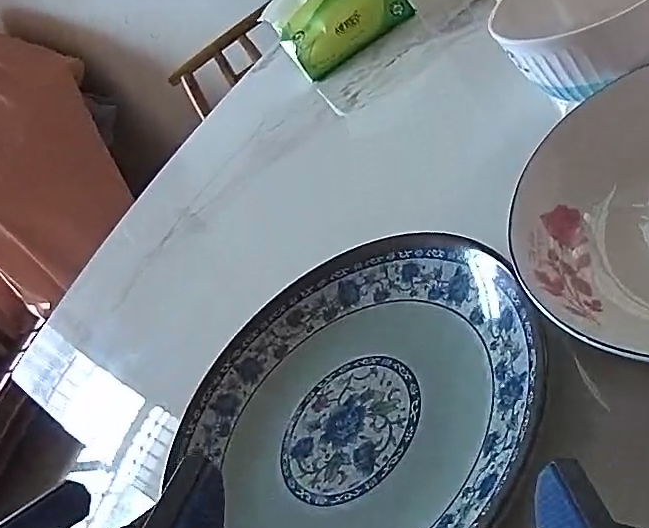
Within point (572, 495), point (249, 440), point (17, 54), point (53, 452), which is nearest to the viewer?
point (572, 495)

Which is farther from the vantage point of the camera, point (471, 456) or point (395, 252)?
point (395, 252)

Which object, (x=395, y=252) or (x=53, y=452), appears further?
(x=53, y=452)

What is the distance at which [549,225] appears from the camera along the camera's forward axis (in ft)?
0.740

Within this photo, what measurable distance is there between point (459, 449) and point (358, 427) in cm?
5.1

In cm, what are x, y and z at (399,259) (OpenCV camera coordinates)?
(3.2, -0.2, 26.7)

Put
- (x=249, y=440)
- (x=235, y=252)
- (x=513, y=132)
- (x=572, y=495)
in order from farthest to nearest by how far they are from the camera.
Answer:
(x=235, y=252)
(x=513, y=132)
(x=249, y=440)
(x=572, y=495)

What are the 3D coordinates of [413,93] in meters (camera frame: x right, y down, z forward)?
(0.063, -0.124, 0.432)

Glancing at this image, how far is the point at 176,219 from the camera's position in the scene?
0.578 m

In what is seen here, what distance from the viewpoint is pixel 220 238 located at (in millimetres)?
471

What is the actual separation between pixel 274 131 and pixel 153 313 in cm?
21.3

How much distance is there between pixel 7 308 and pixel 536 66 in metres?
2.569

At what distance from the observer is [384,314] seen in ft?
0.866

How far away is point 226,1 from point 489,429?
1712 mm

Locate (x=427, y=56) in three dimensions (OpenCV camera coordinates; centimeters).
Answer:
(8.0, -16.7, 46.9)

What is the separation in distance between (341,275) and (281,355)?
0.047 meters

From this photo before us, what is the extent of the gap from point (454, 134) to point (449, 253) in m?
0.131

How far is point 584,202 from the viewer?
235mm

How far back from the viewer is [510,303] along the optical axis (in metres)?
0.211

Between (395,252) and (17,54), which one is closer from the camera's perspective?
(395,252)

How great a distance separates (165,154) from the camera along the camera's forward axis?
8.284 ft

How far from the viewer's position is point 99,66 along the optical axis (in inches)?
88.02

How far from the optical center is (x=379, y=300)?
0.883 feet
